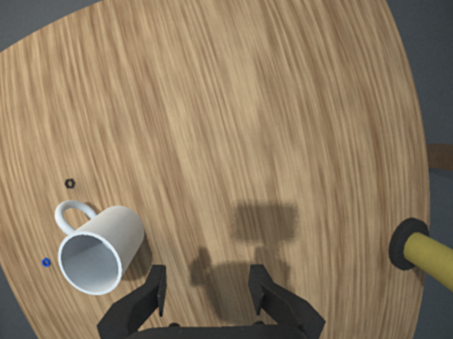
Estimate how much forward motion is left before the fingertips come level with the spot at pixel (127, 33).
21.2 cm
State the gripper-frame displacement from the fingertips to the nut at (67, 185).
left: 18.1 cm, up: 0.9 cm and forward: 18.2 cm
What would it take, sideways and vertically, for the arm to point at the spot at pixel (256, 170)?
right: 7.1 cm and up: 2.7 cm
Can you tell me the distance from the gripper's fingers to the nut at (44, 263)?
31.3 cm
